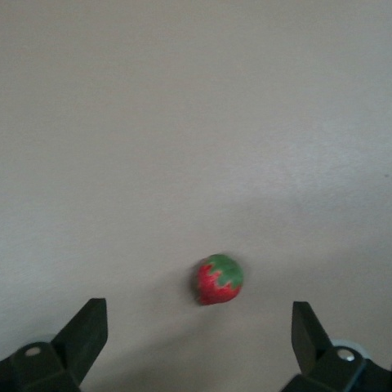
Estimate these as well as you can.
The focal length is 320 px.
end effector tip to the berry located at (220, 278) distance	41 mm.
